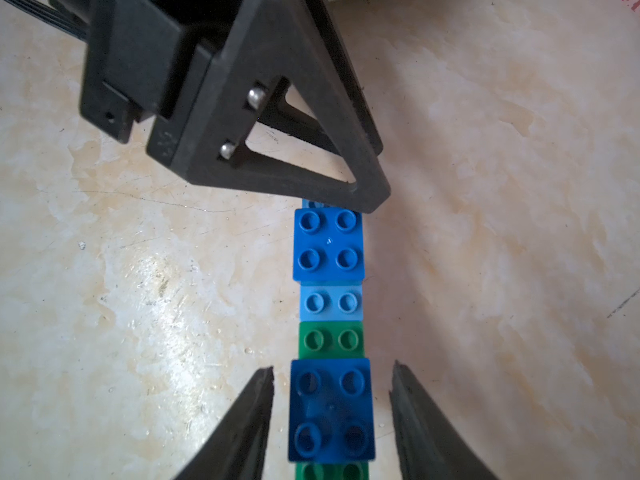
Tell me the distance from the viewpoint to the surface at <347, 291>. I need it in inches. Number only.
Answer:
5
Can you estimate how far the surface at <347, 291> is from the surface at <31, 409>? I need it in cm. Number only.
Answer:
25
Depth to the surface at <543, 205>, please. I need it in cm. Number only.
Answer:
23
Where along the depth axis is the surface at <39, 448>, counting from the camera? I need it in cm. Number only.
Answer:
19
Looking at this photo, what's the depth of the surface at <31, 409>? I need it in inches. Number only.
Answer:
8
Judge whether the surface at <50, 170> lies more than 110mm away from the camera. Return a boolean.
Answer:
true
